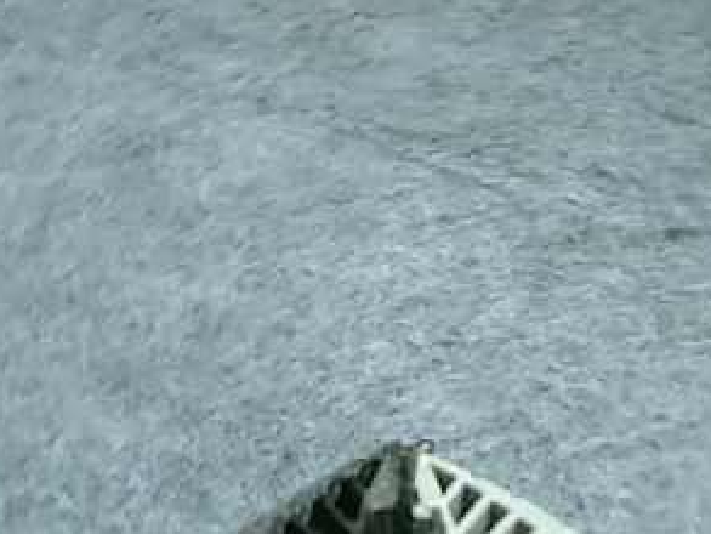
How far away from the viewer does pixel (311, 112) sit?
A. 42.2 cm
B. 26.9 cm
B.
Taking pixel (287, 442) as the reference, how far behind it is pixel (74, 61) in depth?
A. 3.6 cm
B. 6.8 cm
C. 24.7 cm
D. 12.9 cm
B.
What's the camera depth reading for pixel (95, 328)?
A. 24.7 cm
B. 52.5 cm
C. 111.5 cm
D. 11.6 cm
A.
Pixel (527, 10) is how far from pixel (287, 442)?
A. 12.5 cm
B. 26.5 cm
A.
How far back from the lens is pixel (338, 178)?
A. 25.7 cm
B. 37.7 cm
A.
